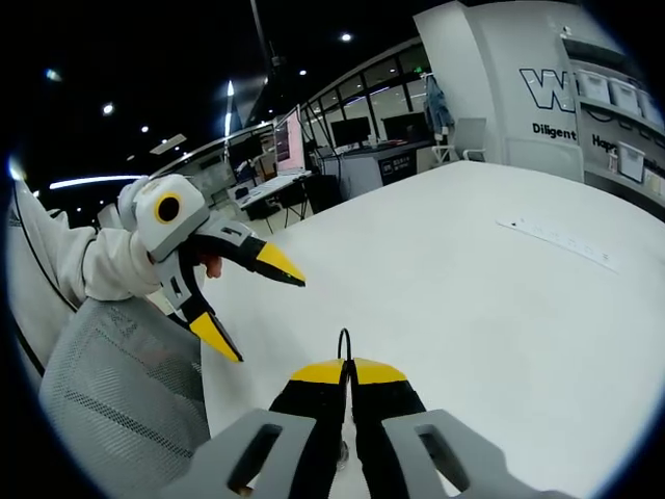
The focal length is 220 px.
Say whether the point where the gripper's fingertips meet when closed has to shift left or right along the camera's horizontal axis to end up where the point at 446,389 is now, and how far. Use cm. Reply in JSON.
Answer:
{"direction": "right", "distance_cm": 9.0}

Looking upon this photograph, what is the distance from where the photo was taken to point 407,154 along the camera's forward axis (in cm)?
205.2

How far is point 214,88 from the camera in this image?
2472 millimetres

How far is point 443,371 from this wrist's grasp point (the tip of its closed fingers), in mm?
114

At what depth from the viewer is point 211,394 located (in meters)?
0.199

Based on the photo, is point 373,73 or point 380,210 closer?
point 380,210

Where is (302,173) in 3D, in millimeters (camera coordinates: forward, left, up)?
(693, 130, 277)

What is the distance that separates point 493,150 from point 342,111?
11.543ft

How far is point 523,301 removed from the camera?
0.649 feet

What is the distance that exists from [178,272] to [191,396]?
0.822 ft

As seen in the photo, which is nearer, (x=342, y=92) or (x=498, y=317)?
(x=498, y=317)

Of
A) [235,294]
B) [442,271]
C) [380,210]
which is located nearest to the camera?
[442,271]

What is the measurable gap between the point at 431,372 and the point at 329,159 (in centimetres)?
271.7

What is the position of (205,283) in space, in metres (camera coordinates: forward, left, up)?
(0.466, 0.337, -0.067)

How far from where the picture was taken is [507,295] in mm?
216

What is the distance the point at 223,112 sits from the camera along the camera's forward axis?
3.402m

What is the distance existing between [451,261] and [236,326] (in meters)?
0.348

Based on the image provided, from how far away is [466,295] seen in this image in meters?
0.243

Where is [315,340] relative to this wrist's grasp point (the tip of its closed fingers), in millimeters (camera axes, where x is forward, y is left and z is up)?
(126, 36, -40)

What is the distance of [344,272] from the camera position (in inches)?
14.09

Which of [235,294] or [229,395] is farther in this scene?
[235,294]

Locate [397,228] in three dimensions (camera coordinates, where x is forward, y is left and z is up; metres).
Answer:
(0.447, -0.116, 0.058)

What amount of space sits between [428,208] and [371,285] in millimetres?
292

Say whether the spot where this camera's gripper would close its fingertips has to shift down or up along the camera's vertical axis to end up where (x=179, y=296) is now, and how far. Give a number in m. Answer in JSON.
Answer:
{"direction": "up", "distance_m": 0.027}

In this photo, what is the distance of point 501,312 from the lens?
201 mm

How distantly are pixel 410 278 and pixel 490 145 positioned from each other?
2135 millimetres

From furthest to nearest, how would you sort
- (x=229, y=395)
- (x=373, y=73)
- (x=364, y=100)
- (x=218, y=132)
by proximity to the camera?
(x=218, y=132), (x=364, y=100), (x=373, y=73), (x=229, y=395)
